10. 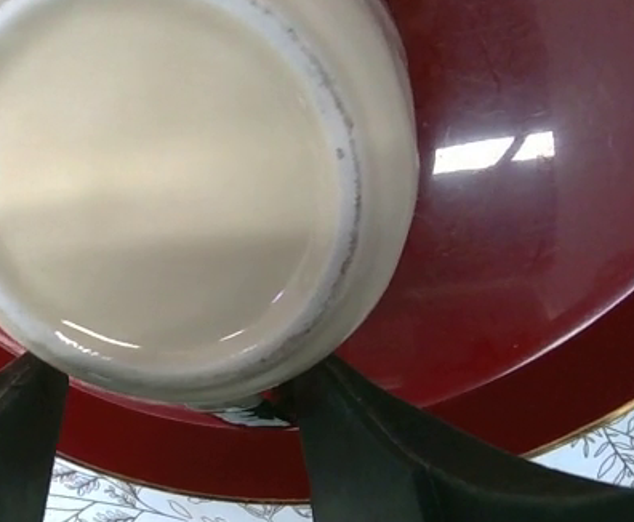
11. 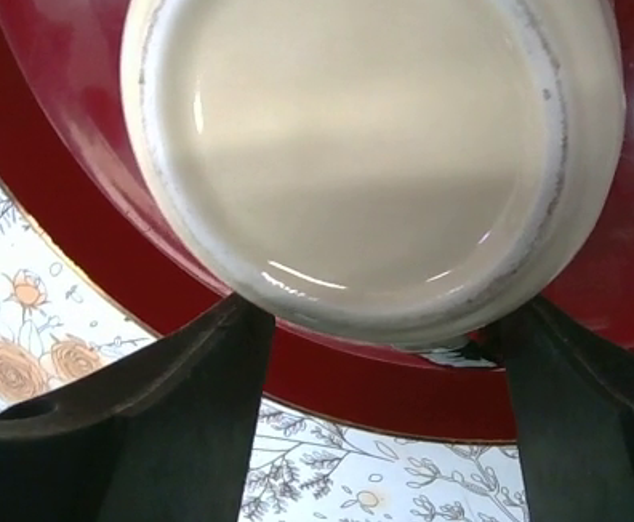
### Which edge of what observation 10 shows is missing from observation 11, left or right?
right

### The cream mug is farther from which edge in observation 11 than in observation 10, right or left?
left

